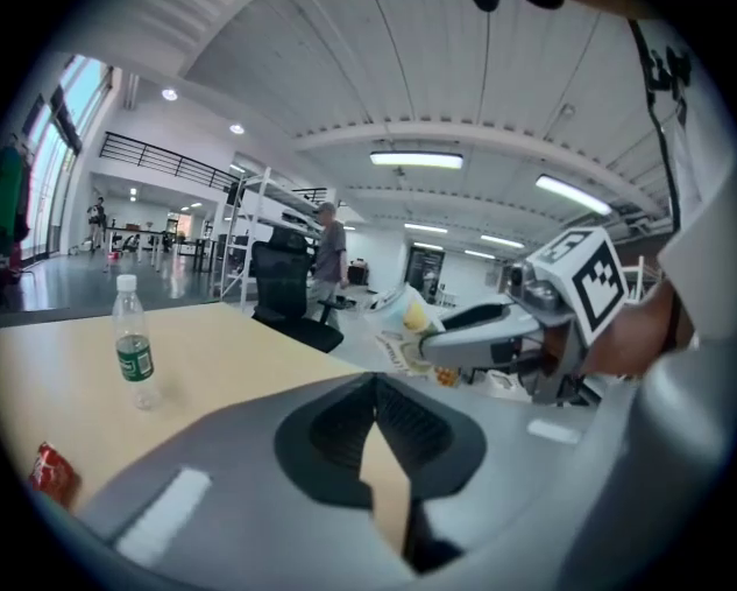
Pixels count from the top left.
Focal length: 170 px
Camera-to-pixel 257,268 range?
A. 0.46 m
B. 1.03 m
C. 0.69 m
B
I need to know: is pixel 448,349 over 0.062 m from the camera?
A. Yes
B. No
A
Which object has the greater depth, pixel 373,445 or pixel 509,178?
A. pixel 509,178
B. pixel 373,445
A
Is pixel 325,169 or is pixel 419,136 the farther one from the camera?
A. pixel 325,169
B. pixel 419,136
A
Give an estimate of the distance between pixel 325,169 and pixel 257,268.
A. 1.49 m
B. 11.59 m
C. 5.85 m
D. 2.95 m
D
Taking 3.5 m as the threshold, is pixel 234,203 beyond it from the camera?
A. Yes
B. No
B
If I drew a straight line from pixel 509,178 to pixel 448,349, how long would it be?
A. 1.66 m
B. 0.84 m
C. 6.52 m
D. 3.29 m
D
